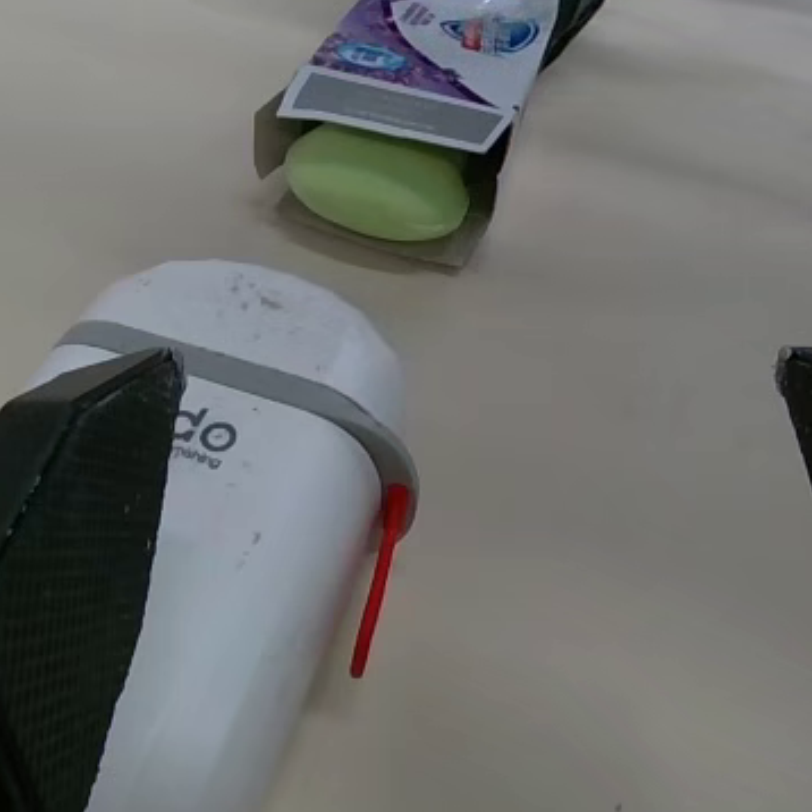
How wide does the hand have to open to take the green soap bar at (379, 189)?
approx. 1.1 inches

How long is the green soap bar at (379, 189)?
approx. 2.1 inches

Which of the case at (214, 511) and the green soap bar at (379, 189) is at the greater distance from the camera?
the green soap bar

